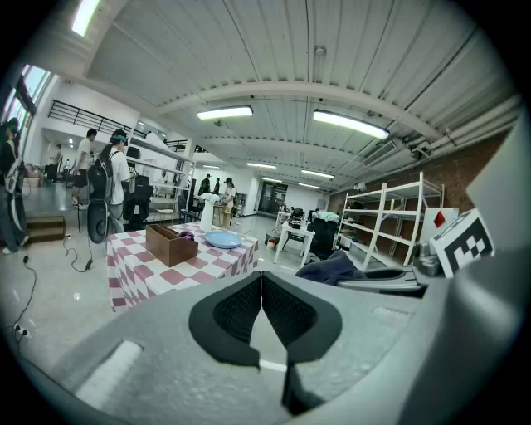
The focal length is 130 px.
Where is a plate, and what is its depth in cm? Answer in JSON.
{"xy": [223, 240], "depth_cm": 82.6}
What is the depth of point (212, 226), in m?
1.102
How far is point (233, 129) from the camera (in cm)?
302.6
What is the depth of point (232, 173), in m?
5.423
